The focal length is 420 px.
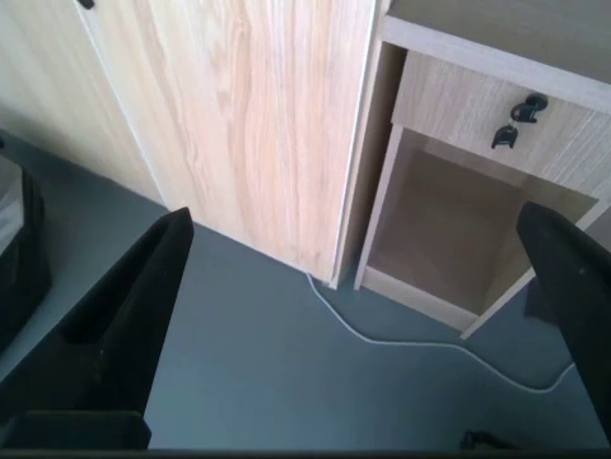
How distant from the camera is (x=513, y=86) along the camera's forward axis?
43.6 centimetres

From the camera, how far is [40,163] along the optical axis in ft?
4.30

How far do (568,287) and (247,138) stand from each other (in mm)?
602

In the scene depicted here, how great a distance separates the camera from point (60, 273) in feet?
3.68

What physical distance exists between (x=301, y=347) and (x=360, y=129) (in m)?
0.60

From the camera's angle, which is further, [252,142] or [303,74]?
[252,142]

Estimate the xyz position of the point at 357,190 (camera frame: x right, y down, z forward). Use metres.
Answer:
(0.086, -0.062, 0.675)

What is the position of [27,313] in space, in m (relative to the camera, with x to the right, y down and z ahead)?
(-0.683, 0.206, 1.027)

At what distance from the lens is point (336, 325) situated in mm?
1003

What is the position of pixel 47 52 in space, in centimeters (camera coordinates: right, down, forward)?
(-46.3, -31.7, 75.8)

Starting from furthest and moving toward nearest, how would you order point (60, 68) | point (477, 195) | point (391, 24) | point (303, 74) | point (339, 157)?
1. point (477, 195)
2. point (60, 68)
3. point (339, 157)
4. point (303, 74)
5. point (391, 24)

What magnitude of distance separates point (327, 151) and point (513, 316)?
2.380 ft

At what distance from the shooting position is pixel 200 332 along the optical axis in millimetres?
1002

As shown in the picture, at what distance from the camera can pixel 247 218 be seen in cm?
88.6

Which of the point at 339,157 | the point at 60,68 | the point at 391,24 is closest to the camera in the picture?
the point at 391,24

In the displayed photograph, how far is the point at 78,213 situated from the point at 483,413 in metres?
1.20

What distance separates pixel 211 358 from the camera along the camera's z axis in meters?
0.97

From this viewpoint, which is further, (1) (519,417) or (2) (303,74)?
(1) (519,417)

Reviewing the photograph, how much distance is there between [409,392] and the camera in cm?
92.8

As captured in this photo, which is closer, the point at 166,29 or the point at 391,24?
the point at 391,24

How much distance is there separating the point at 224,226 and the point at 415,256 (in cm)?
44.6

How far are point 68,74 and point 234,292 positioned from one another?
1.929ft

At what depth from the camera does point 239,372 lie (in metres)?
0.95
